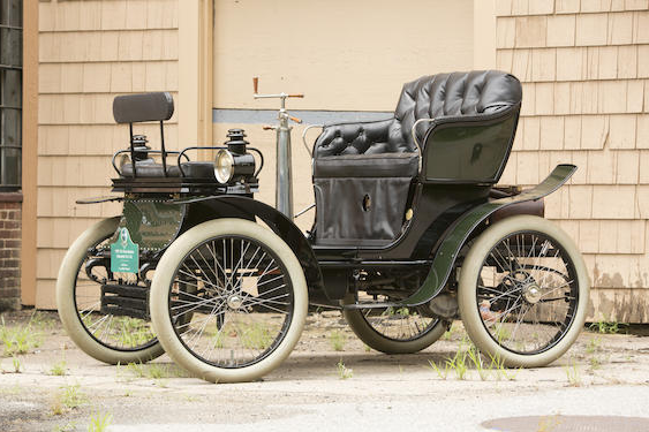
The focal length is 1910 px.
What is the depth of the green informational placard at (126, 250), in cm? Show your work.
Edge pixels: (124, 227), (124, 274)
Physical size ~ 26.3 cm
Apparent size = 274 - 227 = 47 px
Depth = focal length * physical size / apparent size = 1910 * 26.3 / 47 = 1068.8 cm
